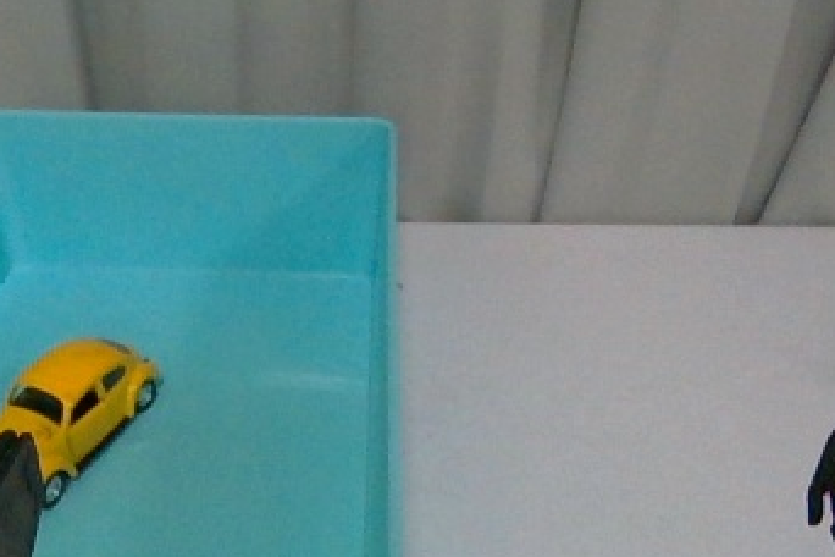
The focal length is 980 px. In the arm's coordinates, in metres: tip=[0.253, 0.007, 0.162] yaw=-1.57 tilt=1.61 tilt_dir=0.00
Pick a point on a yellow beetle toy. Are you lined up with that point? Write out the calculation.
Yellow beetle toy: at (79, 406)
Spot straight below the gripper: below the image
Gap right in the image ≈ -0.110 m
Gap up in the image ≈ 0.255 m
Image right, in the arm's axes = (cos(yaw), sin(yaw)) = (cos(-1.57), sin(-1.57)) = (0.001, -1.000)
Image up, in the arm's axes = (-sin(yaw), cos(yaw)) = (1.000, 0.001)
Move = gap right · image right + gap up · image up = -0.110 · (0.001, -1.000) + 0.255 · (1.000, 0.001) = (0.255, 0.110) m
New position = tip + move = (0.253, 0.007) + (0.255, 0.110) = (0.508, 0.117) m
Length of the move = √(0.255² + 0.110²) = 0.278 m
Lined up (within 0.02 m)? 0.278 ≥ 0.02, so no
